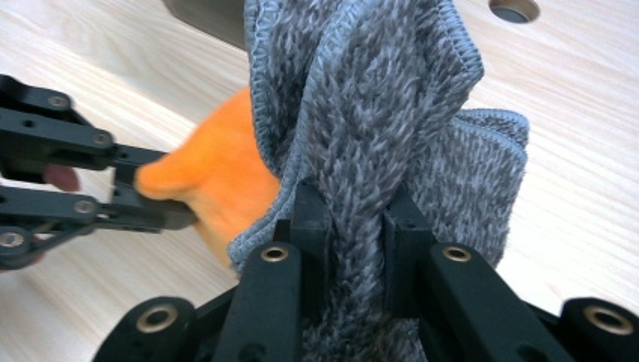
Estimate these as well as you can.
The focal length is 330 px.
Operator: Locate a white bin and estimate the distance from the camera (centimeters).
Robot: No white bin in view, so I can't say.
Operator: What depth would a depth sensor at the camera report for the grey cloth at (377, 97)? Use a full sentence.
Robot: The distance between the camera and the grey cloth at (377, 97) comes out to 7.6cm.
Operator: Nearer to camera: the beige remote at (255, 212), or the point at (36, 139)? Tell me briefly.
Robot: No beige remote in view, so I can't say.
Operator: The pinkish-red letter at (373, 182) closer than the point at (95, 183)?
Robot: I don't see any pinkish-red letter in this image.
